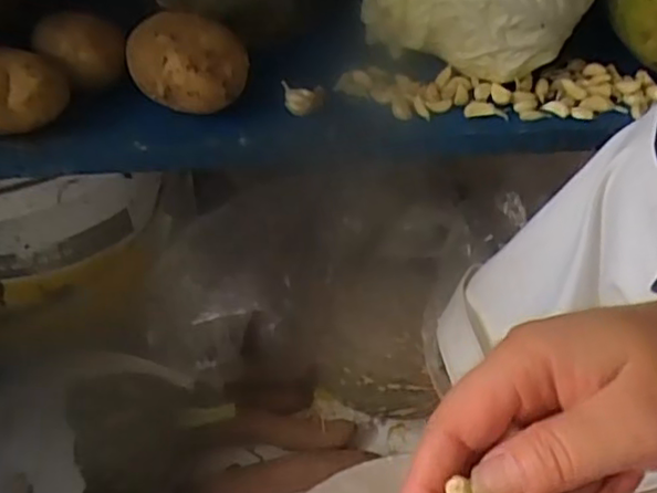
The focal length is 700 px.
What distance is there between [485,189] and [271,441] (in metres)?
0.327

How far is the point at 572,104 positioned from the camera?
0.523m

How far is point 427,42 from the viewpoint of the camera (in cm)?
53.1

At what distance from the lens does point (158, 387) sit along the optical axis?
0.646 m

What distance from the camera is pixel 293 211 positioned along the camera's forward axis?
685mm

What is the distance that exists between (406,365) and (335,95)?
259mm

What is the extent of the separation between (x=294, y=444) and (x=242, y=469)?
5.4 cm

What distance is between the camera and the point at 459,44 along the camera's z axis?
1.701ft

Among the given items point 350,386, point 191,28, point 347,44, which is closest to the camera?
point 191,28

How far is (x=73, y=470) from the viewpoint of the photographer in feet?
2.001

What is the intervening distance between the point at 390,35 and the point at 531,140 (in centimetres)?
13.4

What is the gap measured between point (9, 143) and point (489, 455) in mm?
423

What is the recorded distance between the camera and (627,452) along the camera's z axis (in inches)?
7.97

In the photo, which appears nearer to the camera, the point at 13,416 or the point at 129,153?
the point at 129,153

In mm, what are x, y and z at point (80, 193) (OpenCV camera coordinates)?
(-197, -43, 589)

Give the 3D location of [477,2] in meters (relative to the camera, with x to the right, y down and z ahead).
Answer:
(0.105, -0.172, 0.484)

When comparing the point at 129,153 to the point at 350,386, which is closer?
the point at 129,153

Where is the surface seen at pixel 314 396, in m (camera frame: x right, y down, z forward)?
(-0.013, 0.159, 0.757)

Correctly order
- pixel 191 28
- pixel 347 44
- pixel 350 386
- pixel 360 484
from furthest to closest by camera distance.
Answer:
1. pixel 350 386
2. pixel 347 44
3. pixel 191 28
4. pixel 360 484

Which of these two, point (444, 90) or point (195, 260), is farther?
point (195, 260)

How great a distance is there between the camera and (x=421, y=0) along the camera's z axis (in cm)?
49.6

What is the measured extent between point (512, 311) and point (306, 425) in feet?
0.921

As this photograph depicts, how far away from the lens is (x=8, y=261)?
24.55 inches
